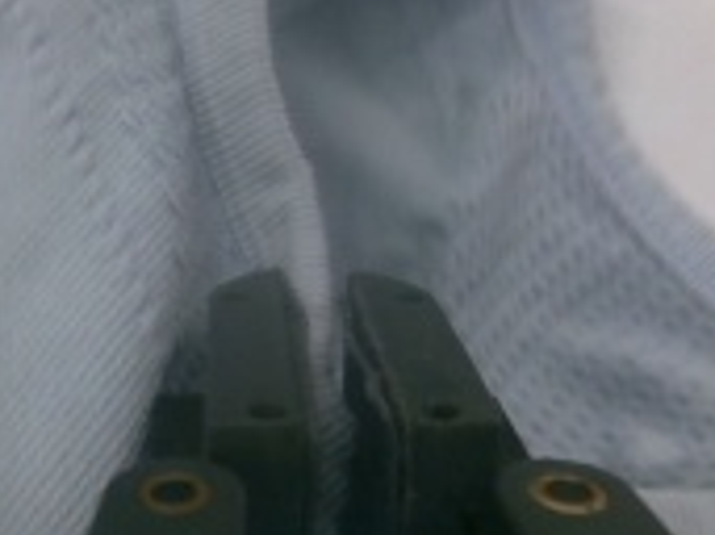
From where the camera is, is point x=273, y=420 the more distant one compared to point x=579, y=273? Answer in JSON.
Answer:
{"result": false}
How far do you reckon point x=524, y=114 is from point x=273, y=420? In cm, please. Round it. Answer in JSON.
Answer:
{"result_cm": 8}
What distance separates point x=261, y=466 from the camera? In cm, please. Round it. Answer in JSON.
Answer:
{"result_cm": 8}
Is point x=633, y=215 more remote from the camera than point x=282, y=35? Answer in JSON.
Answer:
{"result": false}
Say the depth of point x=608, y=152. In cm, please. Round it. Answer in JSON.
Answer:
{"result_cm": 14}
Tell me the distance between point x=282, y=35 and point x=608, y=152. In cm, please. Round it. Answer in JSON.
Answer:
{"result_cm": 6}
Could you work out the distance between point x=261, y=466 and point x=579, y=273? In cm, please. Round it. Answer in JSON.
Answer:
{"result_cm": 7}
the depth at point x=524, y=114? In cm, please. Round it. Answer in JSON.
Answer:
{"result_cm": 14}
